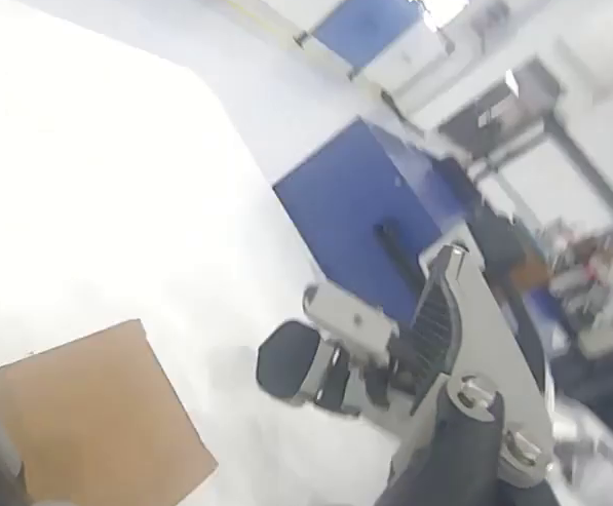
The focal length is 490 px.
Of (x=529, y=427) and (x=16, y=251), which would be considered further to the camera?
(x=16, y=251)

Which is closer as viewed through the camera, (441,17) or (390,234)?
(390,234)

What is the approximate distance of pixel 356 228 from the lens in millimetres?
652

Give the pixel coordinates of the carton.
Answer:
[96, 418]

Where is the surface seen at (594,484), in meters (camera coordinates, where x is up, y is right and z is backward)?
(-0.119, 0.146, -0.282)

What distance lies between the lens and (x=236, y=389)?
0.402 m

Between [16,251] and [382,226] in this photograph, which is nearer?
[16,251]

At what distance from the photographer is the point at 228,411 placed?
0.379 m

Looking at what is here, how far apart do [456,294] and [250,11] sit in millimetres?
4582

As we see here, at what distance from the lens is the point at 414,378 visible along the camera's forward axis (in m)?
0.279

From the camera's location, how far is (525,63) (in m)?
6.167

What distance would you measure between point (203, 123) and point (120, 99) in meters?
0.150

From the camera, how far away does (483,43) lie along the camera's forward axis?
6.086m

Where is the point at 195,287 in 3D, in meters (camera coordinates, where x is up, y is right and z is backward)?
(-0.031, -0.097, -0.429)

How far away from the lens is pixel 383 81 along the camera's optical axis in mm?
6275

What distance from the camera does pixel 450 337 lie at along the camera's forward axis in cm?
11.0

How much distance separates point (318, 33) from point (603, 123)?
4.060 m

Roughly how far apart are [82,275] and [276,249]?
30.1 cm
